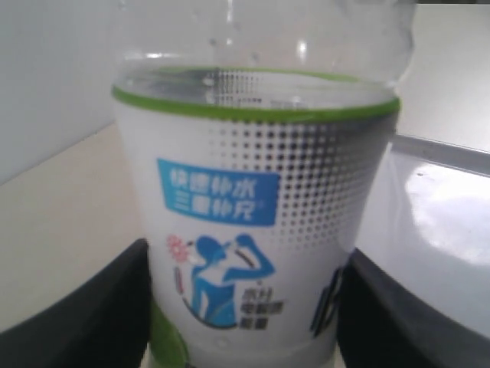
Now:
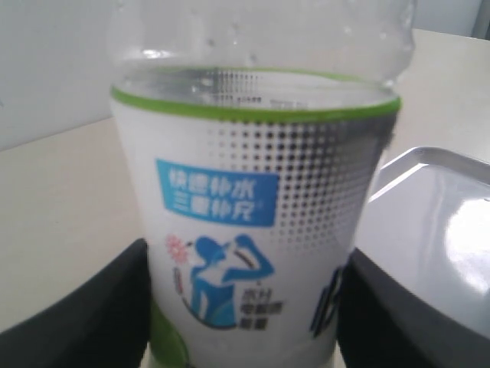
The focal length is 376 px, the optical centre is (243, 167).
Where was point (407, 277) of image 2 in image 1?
hidden
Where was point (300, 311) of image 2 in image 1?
moved
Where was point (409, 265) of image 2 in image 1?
hidden
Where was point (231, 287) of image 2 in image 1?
moved
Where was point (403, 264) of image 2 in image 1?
hidden
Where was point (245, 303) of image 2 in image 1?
moved
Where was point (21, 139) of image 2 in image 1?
out of view
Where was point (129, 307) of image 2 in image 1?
on the gripper
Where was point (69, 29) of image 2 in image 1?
out of view
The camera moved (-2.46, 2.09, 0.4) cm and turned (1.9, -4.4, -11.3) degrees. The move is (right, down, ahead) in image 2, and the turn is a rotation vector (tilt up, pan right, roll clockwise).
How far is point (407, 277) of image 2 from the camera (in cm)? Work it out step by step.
Match in image 1: hidden, so can't triangulate
Depth by eye ~ 22.8 cm
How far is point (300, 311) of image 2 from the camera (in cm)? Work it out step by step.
Match in image 1: it moved, so can't triangulate
Depth by eye ~ 8.5 cm
